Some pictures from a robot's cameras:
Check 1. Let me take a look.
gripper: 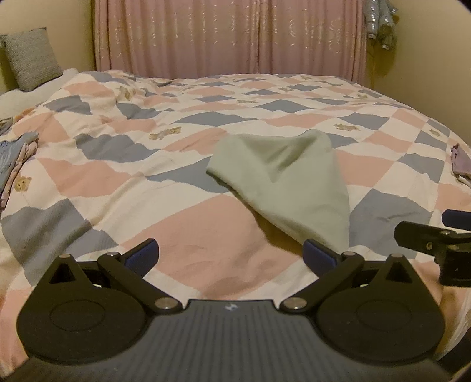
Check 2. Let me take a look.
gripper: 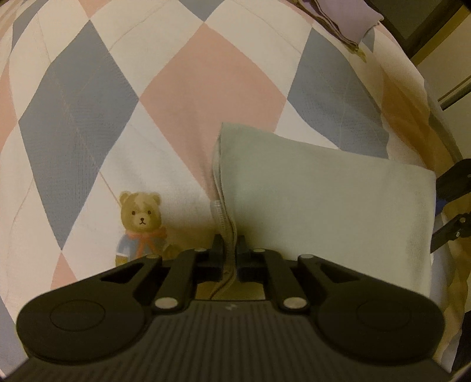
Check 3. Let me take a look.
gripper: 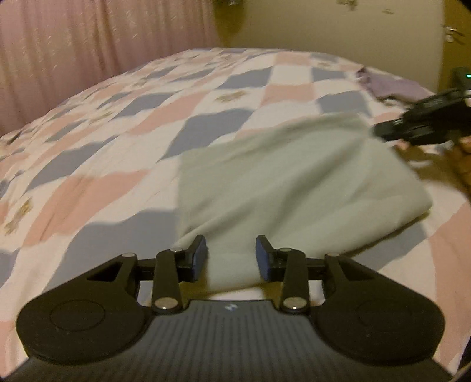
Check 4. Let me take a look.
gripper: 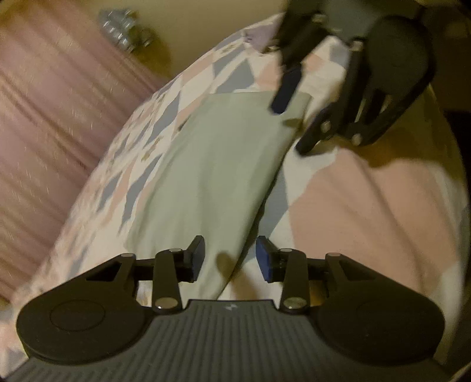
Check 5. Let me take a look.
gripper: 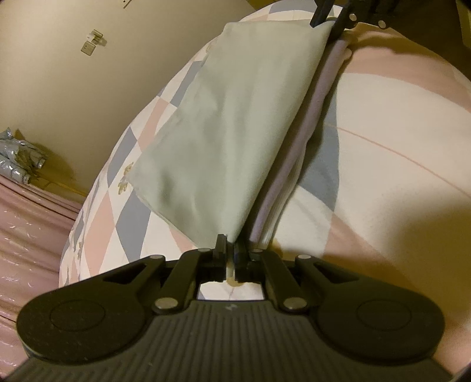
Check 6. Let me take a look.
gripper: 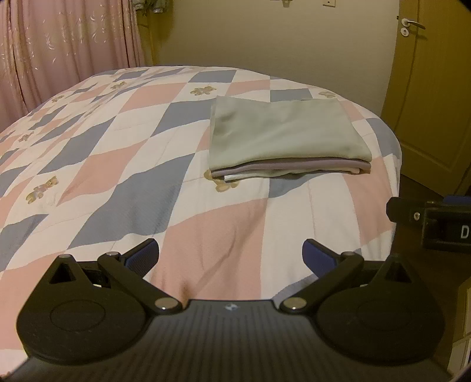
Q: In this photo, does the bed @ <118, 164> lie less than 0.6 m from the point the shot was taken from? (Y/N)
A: Y
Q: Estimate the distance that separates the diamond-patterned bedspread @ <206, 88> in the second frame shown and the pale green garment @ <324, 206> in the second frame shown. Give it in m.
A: 0.15 m
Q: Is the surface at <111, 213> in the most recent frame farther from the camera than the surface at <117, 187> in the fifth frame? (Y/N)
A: N
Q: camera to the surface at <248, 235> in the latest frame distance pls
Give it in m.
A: 0.24 m
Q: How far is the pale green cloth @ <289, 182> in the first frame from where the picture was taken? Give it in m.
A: 0.31 m
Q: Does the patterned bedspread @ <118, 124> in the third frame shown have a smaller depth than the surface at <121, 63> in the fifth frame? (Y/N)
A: Y
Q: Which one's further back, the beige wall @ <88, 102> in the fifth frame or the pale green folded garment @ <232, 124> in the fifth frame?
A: The beige wall
